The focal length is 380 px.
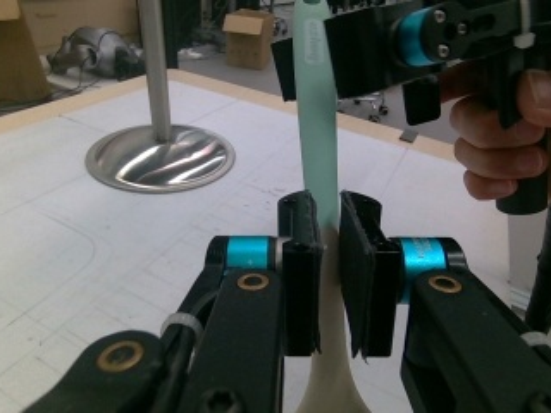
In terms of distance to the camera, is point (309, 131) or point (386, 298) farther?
point (309, 131)

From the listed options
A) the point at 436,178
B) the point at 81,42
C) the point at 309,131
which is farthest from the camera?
the point at 81,42

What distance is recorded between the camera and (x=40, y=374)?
0.199m

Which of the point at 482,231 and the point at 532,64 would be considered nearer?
the point at 532,64

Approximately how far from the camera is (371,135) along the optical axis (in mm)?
525

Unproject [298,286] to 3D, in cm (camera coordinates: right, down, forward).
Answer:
(0.5, 1.6, 7.3)

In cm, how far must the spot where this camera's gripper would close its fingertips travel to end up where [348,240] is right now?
2.7

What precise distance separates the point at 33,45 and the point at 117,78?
500 mm

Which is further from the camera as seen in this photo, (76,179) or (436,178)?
(436,178)

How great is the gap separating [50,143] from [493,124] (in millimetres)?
410

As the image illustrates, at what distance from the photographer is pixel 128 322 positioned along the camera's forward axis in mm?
228

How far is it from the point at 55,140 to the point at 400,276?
429 millimetres

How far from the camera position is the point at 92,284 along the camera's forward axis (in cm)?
25.0

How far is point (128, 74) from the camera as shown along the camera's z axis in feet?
7.539

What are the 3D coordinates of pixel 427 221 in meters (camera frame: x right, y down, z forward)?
(0.142, 0.014, 0.342)

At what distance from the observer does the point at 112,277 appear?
0.257 metres

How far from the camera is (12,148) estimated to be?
384mm

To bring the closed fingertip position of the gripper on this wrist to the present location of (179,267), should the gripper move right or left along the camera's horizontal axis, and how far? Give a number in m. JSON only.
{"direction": "left", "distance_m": 0.082}

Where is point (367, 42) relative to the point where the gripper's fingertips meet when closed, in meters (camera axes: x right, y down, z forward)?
(0.017, -0.063, 0.012)

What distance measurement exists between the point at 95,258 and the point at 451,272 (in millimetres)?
258

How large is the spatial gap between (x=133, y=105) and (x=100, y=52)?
6.930 ft

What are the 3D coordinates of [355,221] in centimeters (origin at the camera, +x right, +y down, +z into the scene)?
(1.8, 0.3, 8.4)

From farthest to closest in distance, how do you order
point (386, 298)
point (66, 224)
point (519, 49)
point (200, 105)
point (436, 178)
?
point (200, 105)
point (436, 178)
point (66, 224)
point (519, 49)
point (386, 298)

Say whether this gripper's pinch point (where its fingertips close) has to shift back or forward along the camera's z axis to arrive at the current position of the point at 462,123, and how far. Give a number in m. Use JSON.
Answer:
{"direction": "forward", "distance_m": 0.064}

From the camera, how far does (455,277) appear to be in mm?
67

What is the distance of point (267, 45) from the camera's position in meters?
2.907

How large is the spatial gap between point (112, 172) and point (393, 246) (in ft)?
1.095
